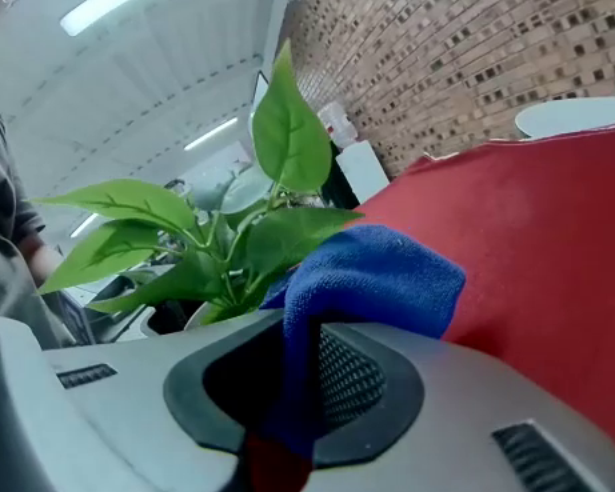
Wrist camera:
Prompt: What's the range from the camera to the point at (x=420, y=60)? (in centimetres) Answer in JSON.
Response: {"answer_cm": 87.9}

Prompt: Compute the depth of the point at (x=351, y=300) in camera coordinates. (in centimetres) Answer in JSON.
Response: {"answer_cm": 10.1}

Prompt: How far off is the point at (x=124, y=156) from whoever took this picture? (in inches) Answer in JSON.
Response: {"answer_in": 112.3}

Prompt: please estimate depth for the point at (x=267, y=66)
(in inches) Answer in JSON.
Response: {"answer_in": 94.4}

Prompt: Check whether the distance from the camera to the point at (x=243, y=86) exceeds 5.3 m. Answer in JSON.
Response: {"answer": false}

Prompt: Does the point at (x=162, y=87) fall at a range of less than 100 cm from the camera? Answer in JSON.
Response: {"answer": false}

